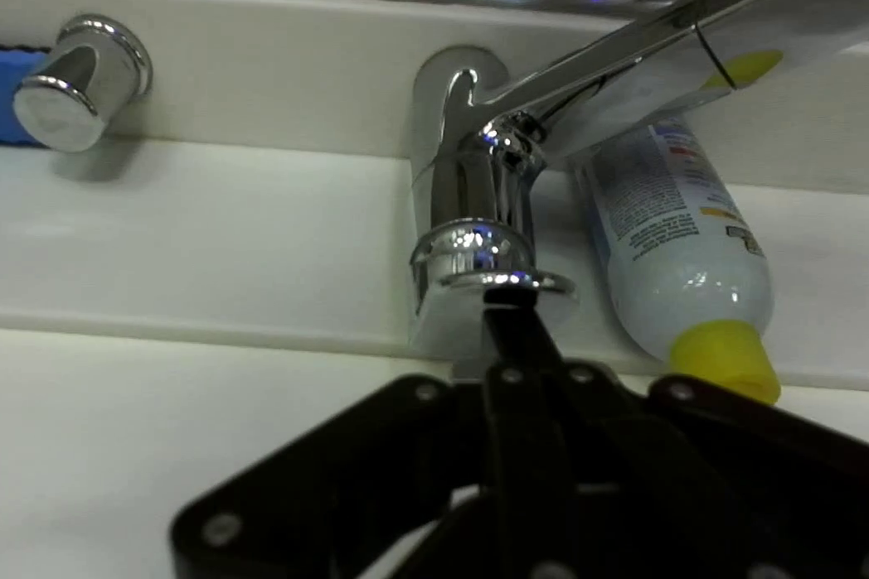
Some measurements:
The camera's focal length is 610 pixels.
Q: I need the length of the small chrome fitting near column 81, row 87. Use inches. Answer in a sentence.
A: Based on the photo, the length of the small chrome fitting near column 81, row 87 is estimated at 3.2 inches.
Q: What's the distance from my viewpoint to the lever near column 504, row 279, in inches? Answer in a sentence.
A: The lever near column 504, row 279 appears at a camera distance of 8.7 inches.
Q: What is the distance between the camera and the small chrome fitting near column 81, row 87, in inches? Answer in a sentence.
A: The photo places the small chrome fitting near column 81, row 87 at a depth of 12.2 inches.
Q: Find the distance between the spray bottle near column 678, row 232 and the camera. Use inches. Answer in a sentence.
A: Along the camera's viewing axis, the spray bottle near column 678, row 232 is 10.2 inches out.
